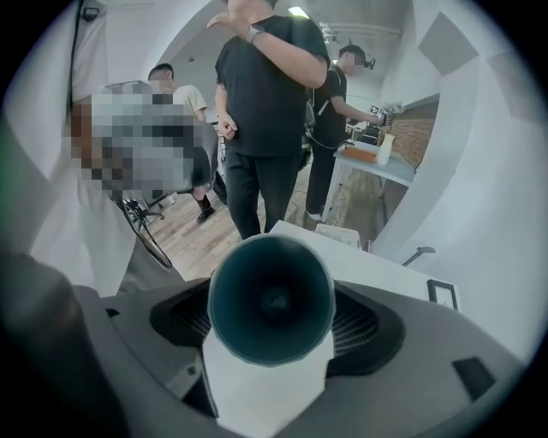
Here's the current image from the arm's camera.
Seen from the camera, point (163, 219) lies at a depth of 153.1cm.
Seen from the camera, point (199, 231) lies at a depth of 135.1cm.
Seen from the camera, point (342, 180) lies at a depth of 223.7cm.
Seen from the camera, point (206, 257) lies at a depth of 111.8cm.
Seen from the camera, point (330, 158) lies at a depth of 104.5cm.
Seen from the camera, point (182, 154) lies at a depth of 5.7cm.
